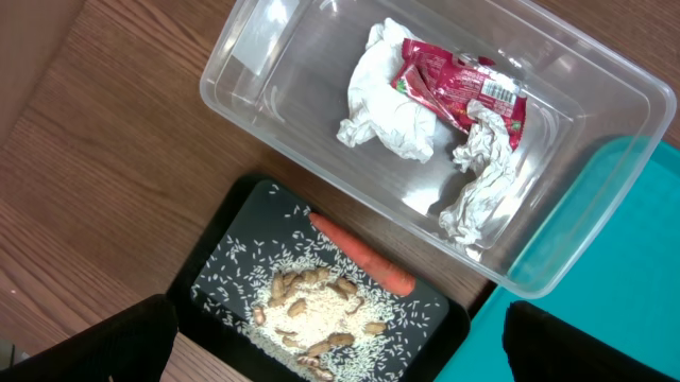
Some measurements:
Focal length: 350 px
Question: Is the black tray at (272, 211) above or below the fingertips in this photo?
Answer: The black tray at (272, 211) appears above the fingertips in the photo.

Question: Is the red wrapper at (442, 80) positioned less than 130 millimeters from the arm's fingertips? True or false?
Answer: false

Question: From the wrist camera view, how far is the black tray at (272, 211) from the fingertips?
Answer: Close to 28.7 centimeters.

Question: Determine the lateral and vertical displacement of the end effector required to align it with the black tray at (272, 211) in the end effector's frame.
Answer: It's 7.4 centimeters to the left and 11.0 centimeters down in the gripper's frame.

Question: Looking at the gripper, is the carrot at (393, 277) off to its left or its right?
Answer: Right.

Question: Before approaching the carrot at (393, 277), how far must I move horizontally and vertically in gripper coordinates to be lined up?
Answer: Aligning the claw with the carrot at (393, 277) in the tool frame takes 5.3 centimeters to the right and 15.5 centimeters down.

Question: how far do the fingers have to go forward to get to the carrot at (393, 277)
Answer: Around 20.1 centimeters to go.

